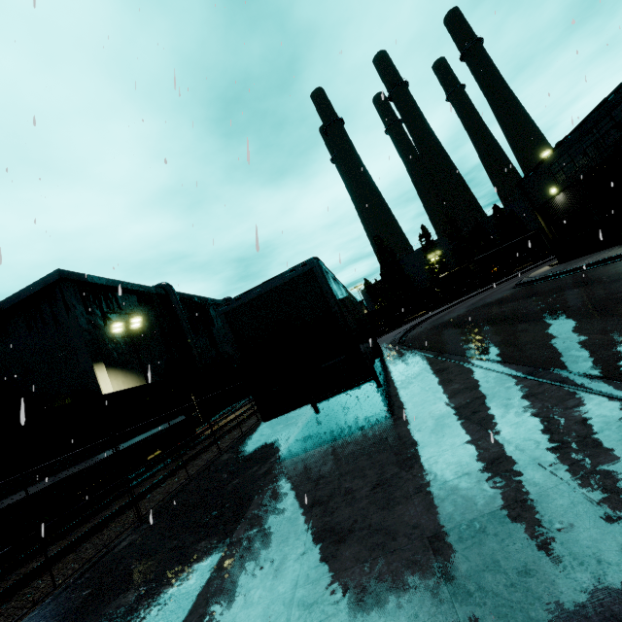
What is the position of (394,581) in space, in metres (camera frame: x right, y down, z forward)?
(0.64, 2.07, 2.38)

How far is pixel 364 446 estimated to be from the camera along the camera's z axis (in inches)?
213

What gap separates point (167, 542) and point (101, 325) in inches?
1006

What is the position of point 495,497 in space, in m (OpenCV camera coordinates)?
(1.65, 1.67, 2.79)

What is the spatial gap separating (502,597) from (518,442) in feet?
6.35

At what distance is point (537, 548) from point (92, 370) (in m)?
27.9

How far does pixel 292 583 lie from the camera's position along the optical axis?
2865mm

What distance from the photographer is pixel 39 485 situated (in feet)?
34.1

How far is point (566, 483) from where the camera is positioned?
2.58 metres

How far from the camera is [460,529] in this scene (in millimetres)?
2604

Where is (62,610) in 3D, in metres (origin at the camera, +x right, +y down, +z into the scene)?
(-3.81, 4.60, 4.77)

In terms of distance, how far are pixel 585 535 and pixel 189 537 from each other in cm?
653

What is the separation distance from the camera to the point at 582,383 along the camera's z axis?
408 cm

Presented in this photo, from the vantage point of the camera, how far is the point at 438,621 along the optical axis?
194cm

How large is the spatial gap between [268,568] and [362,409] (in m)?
5.10

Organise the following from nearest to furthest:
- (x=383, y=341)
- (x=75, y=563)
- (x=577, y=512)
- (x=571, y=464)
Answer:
(x=577, y=512), (x=571, y=464), (x=75, y=563), (x=383, y=341)

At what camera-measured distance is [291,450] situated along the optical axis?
23.9 ft

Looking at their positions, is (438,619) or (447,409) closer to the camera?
(438,619)

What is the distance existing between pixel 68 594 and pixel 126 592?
179 cm

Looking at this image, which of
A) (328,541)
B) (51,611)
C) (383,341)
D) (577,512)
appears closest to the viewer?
(577,512)

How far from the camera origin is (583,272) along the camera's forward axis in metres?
17.1

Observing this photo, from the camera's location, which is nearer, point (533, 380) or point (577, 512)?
point (577, 512)

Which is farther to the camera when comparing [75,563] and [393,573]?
[75,563]
